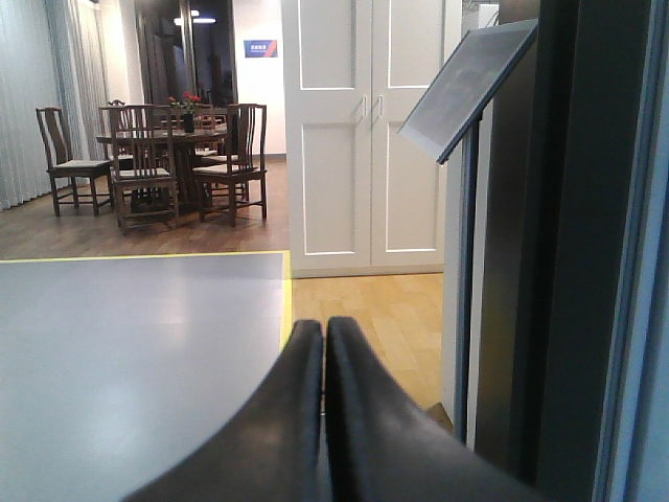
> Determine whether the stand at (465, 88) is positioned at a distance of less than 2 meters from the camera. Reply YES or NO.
YES
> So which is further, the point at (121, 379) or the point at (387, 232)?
the point at (387, 232)
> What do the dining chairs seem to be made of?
The chairs seem to be made of dark wood.
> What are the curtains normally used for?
Covering a window
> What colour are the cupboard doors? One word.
White
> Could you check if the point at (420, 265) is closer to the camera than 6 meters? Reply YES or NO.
YES
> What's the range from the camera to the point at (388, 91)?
2.71 meters
